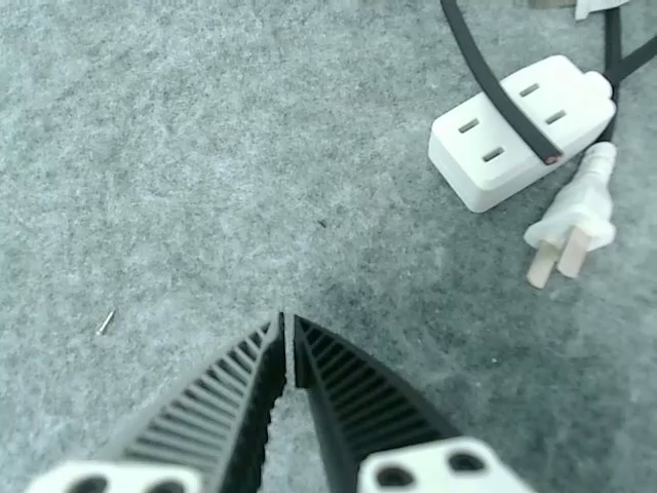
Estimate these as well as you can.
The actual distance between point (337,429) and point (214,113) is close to 5.5 inches.
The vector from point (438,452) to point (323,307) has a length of 3.3 inches.
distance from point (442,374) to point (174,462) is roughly 3.5 inches
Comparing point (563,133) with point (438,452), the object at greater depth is point (563,133).
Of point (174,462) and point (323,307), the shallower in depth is point (174,462).
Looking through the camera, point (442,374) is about 5.6 inches away.
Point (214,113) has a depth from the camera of 7.3 inches.
